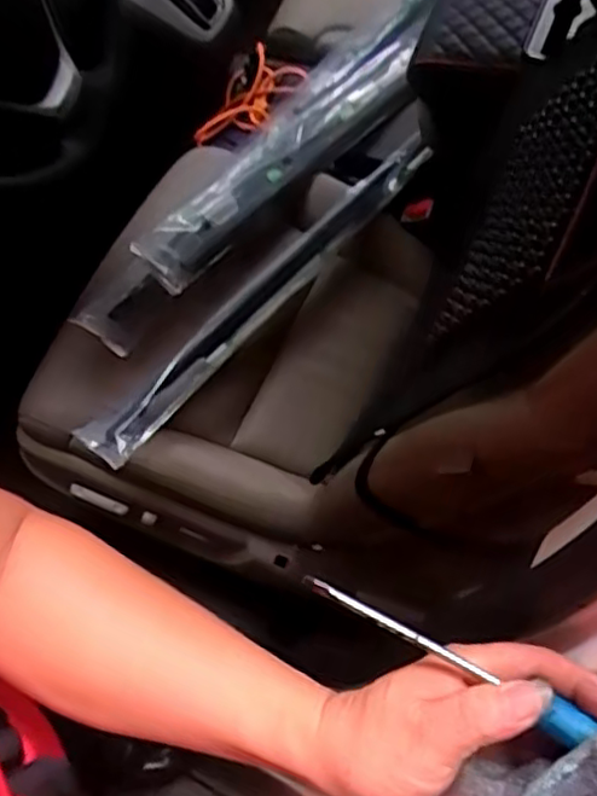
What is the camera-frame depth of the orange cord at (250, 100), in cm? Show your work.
Edges: (277, 60), (200, 146)
Real size across the line of sight ≈ 16.7 cm
Size in pixels = √((277 - 200)² + (146 - 60)²) = 115 px
Focal length ≈ 750 px
Depth = focal length × real size / size in pixels = 750 × 16.7 / 115 = 108.9 cm
